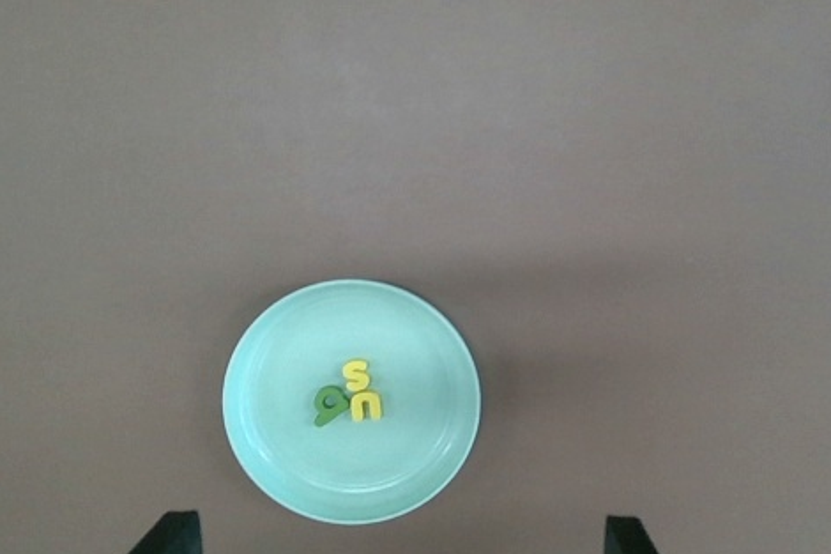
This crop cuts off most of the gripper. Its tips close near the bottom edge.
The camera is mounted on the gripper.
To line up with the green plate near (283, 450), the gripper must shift left.
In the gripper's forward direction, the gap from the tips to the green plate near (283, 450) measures 378 mm.
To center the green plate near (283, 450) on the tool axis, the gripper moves 124 mm left and 119 mm down.
